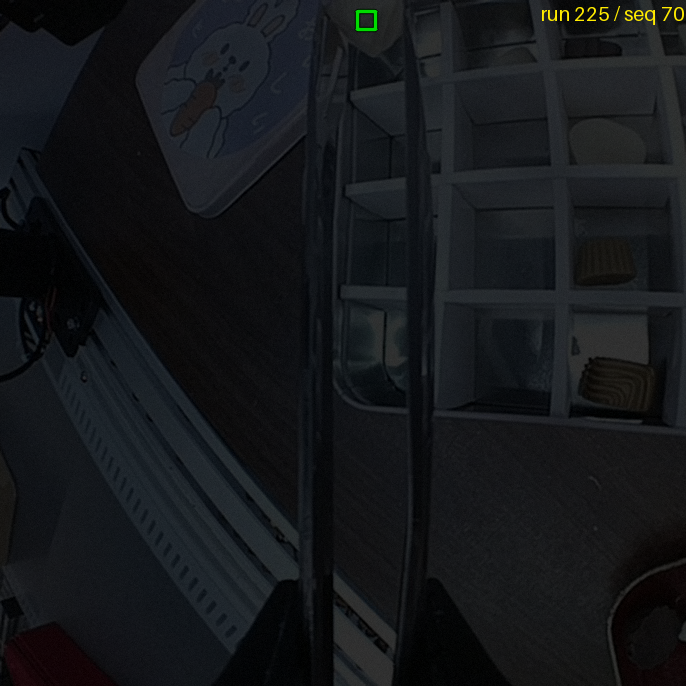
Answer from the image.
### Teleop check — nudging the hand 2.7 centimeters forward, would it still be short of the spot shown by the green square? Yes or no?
yes

